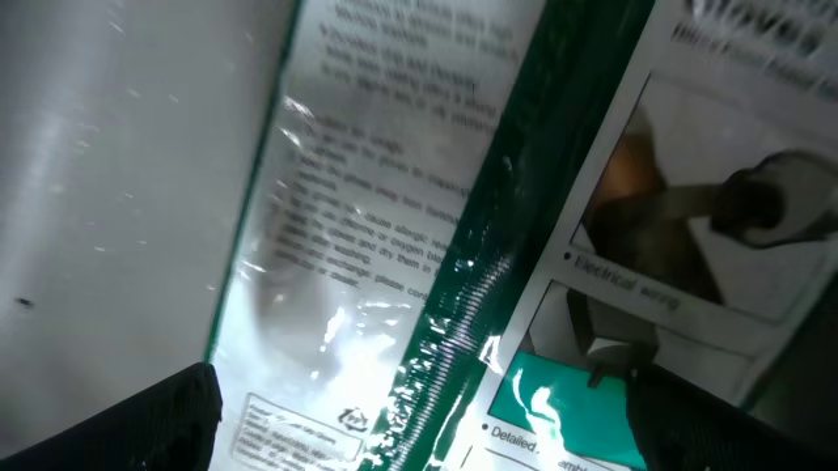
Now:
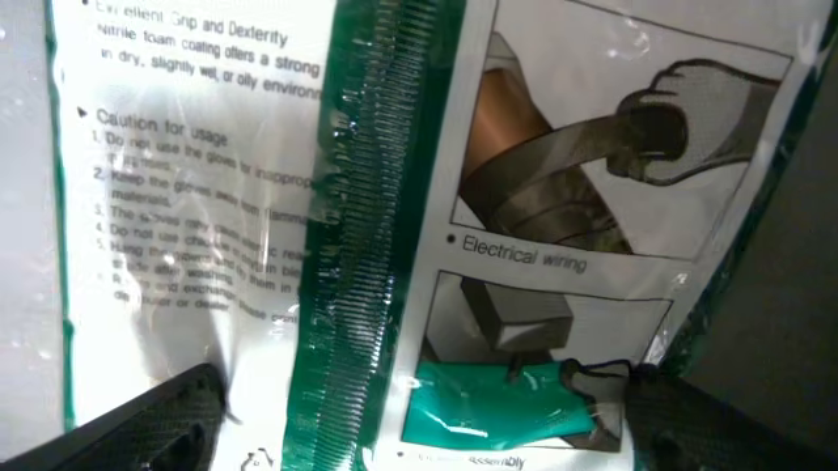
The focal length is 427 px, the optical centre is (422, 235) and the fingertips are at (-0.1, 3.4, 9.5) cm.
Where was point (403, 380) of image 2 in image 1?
[501, 363]
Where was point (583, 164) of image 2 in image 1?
[691, 218]
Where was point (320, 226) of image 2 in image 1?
[466, 228]
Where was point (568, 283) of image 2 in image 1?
[660, 315]
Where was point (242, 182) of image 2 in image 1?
[409, 183]
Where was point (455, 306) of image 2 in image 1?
[558, 312]
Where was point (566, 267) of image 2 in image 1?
[660, 301]
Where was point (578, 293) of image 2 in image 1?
[667, 327]
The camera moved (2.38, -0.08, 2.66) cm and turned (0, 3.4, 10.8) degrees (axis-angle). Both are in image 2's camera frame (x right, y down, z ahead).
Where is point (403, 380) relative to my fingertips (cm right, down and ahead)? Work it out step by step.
In image 1: (501, 363)
Lens distortion: small
Without the rotation = (501, 363) rotated by (0, -3.4, -10.8) degrees = (497, 347)
Disparity in x = 497 − 403 = 94 px
Pixels from centre = 497 − 422 = 75 px
Depth = (focal length × move right − pixels from centre × move ahead) / disparity = (427 × 2.38 − 75 × 2.66) / 94 = (1016.26 − 199.5) / 94 = 816.76 / 94 = 8.7 cm
Right of the camera = (x − centre x) × depth / focal length = (403 − 422) × 8.7 / 427 = -0.4 cm
Down from the camera = (y − centre y) × depth / focal length = (380 − 235) × 8.7 / 427 = 3.0 cm
From the fingertips = (right, down, depth) − fingertips = (-0.4, 3.0, 8.7) − (-0.1, 3.4, 9.5) = (-0.3, -0.4, -0.8) cm
Between the fingers? yes
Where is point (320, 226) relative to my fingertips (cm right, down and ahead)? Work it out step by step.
In image 1: (466, 228)
Lens distortion: small
Without the rotation = (466, 228) rotated by (0, -3.4, -10.8) degrees = (439, 222)
Disparity in x = 439 − 320 = 119 px
Pixels from centre = 439 − 422 = 17 px
Depth = (focal length × move right − pixels from centre × move ahead) / disparity = (427 × 2.38 − 17 × 2.66) / 119 = (1016.26 − 45.22) / 119 = 971.04 / 119 = 8.2 cm
Right of the camera = (x − centre x) × depth / focal length = (320 − 422) × 8.2 / 427 = -2.0 cm
Down from the camera = (y − centre y) × depth / focal length = (226 − 235) × 8.2 / 427 = -0.2 cm
From the fingertips = (right, down, depth) − fingertips = (-2.0, -0.2, 8.2) − (-0.1, 3.4, 9.5) = (-1.9, -3.6, -1.3) cm
Between the fingers? no
